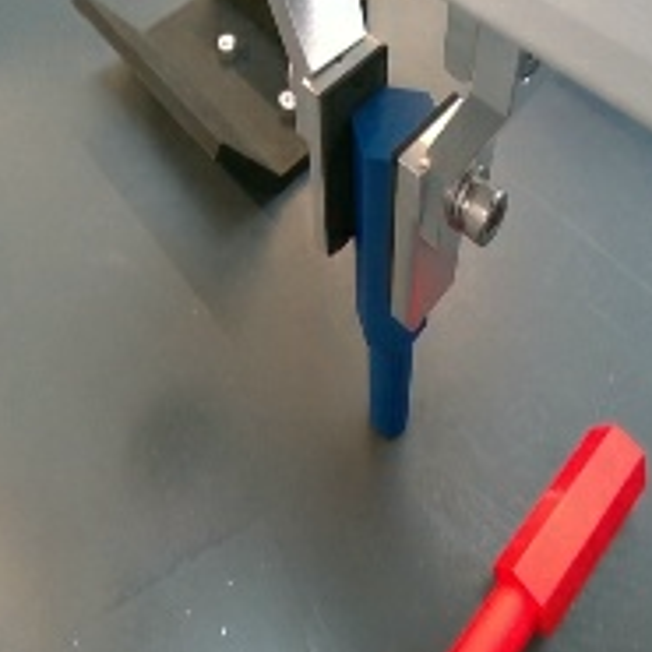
Q: Please estimate how far the peg at (385, 343) lies from point (93, 322).
1. 0.071 metres
2. 0.038 metres
3. 0.133 metres
4. 0.249 metres
A: 3
Q: Let me know the depth of point (421, 512).
1. 0.190 metres
2. 0.124 metres
3. 0.081 metres
A: 1
Q: Camera distance of the peg at (385, 343)?
1. 0.097 metres
2. 0.538 metres
3. 0.172 metres
4. 0.304 metres
A: 3
Q: Between point (551, 188) and point (477, 516), how far is it?
1. 0.080 metres
2. 0.213 metres
3. 0.130 metres
4. 0.049 metres
A: 3
